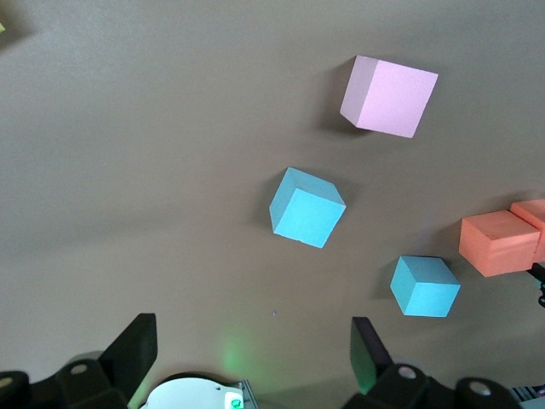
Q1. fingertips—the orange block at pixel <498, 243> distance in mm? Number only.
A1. 372

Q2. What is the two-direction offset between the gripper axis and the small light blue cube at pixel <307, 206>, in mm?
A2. right: 45; up: 47

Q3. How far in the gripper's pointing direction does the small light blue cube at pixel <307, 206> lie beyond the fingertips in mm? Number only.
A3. 190

